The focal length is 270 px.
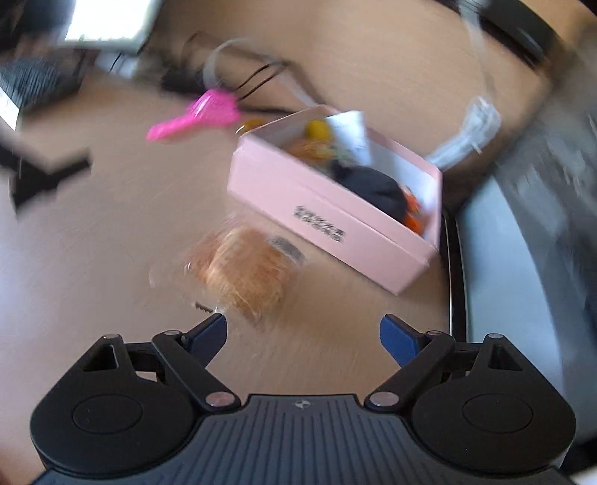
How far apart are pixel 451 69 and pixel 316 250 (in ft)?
1.065

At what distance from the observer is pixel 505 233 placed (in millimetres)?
218

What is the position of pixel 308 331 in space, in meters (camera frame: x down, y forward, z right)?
(0.048, 0.191, 0.003)

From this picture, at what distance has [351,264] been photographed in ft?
0.814

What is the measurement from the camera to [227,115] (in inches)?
13.74

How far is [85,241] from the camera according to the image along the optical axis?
166 millimetres

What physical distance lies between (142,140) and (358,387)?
325 mm

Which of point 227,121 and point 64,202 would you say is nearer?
point 64,202

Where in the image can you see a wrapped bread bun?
(248, 274)

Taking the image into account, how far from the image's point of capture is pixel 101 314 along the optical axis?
14.2cm

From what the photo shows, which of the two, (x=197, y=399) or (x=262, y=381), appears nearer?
(x=197, y=399)

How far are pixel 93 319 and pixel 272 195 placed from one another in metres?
0.180

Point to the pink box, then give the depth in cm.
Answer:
(328, 220), 23.7 cm

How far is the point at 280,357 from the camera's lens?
0.565 ft

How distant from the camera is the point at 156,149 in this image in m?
0.260

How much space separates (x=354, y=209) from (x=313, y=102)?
0.911 ft

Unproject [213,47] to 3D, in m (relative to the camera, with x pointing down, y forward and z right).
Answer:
(-0.387, 0.384, -0.163)

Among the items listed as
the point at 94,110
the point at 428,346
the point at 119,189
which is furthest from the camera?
the point at 94,110

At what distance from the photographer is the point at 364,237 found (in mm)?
229
